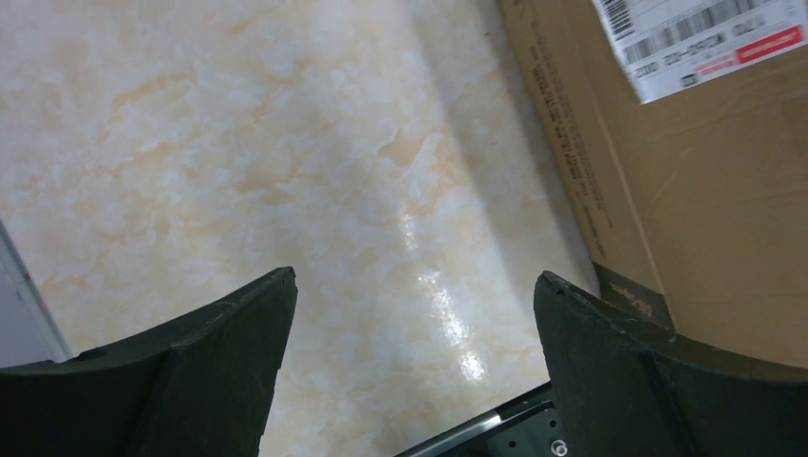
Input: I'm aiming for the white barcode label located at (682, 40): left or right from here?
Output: Right.
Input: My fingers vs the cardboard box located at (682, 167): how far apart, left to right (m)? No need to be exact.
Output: 0.14 meters right.
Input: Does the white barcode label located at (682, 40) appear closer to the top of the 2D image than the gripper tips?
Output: Yes.
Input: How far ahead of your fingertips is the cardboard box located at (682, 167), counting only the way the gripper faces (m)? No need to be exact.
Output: 0.08 meters.
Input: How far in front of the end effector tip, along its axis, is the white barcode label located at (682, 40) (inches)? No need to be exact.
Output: 4 inches.
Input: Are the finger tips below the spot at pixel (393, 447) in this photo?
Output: No.
